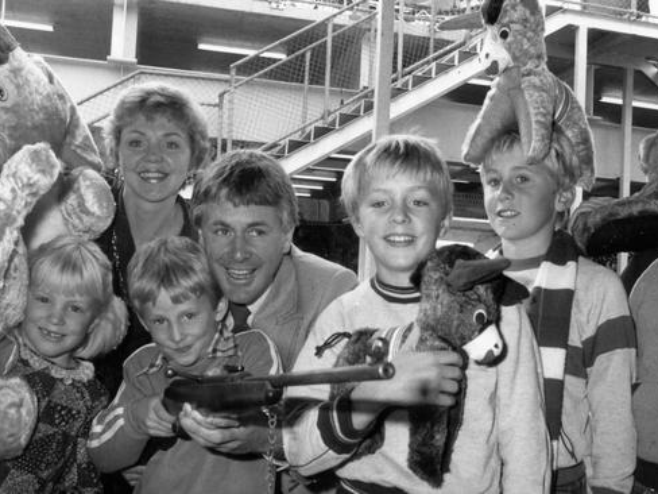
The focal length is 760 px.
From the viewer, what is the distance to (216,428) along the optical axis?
5.69 feet

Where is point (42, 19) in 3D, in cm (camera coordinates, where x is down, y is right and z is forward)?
(-398, -502, 1354)

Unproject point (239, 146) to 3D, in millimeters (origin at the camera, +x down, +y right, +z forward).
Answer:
(-1317, -1173, 10017)

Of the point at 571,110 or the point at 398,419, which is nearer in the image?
the point at 398,419

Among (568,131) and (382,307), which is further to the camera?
(568,131)

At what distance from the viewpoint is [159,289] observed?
199cm

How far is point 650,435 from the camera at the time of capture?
6.54 ft

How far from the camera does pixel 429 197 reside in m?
1.81

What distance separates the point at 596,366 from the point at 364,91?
8.53m

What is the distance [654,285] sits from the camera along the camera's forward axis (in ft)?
6.86

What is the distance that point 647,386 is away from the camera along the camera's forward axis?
2006mm

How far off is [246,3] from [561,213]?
1189 centimetres

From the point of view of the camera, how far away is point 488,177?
2170 mm

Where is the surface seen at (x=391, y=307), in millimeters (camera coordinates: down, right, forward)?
(140, 146, 1766)

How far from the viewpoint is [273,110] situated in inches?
423

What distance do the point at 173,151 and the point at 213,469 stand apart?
1019 mm

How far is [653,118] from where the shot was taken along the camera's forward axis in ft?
49.4

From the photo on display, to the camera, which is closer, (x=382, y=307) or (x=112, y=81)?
(x=382, y=307)

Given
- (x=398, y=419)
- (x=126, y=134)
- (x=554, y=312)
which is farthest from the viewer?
(x=126, y=134)

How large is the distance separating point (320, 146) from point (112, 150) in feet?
24.1

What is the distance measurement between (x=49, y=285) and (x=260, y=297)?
23.3 inches

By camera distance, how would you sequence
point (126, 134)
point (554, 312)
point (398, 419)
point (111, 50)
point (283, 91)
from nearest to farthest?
point (398, 419), point (554, 312), point (126, 134), point (283, 91), point (111, 50)

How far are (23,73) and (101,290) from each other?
0.58 metres
